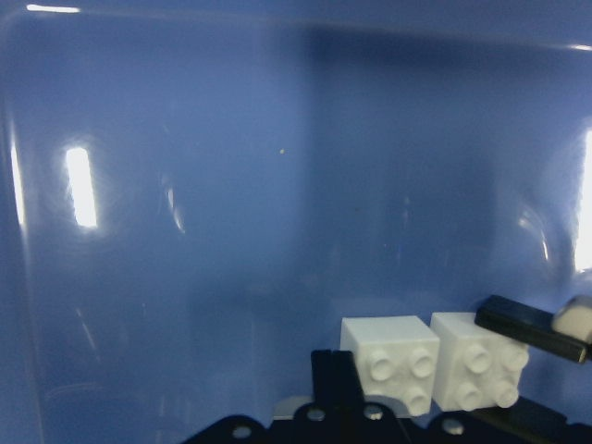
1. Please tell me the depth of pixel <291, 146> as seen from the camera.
About 15.1 centimeters.
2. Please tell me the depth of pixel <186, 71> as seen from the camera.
About 13.9 centimeters.
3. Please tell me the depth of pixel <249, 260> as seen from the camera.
About 15.8 centimeters.
